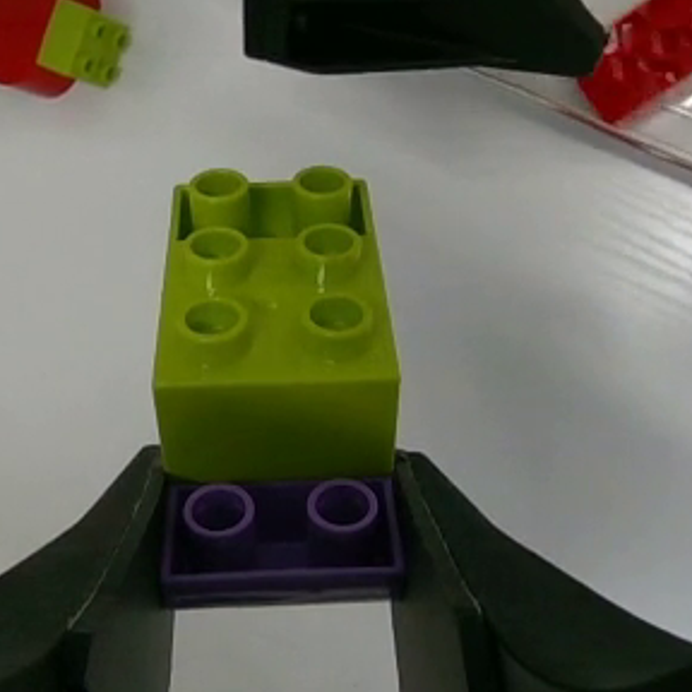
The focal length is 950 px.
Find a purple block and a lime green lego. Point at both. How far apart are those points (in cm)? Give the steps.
Purple block: pixel (251, 539), depth ≈ 12.4 cm
Lime green lego: pixel (85, 44), depth ≈ 42.3 cm
Offset across the image ≈ 18.1 cm
Depth offset = 42.3 - 12.4 = 29.9 cm
Total distance = √(offset across the image² + depth offset²) = √(18.1² + 29.9²) = 35.0 cm
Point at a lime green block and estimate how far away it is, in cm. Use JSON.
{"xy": [277, 356], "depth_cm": 12.4}
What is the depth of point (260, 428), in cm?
12.7
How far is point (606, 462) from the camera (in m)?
0.362
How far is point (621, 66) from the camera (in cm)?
33.4
